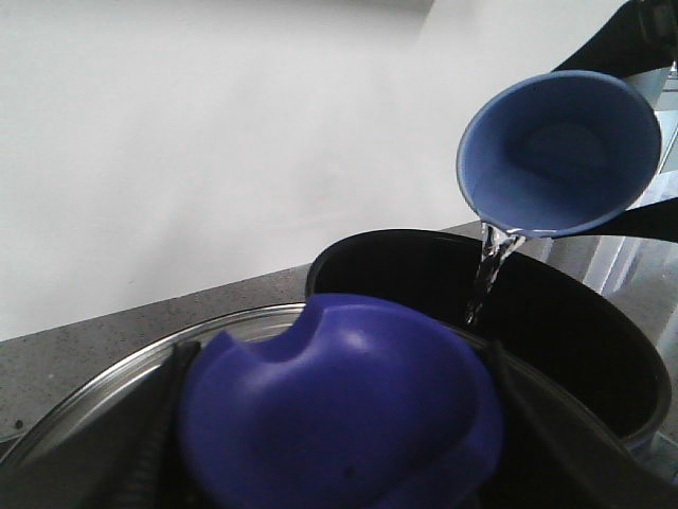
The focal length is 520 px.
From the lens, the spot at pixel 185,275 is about 18.1 inches away.
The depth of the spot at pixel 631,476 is 2.4 inches.
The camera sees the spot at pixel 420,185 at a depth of 23.8 inches.
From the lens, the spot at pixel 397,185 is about 22.8 inches away.
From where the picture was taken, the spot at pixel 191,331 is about 7.5 inches away.
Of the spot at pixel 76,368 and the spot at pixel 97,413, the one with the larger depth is the spot at pixel 76,368.
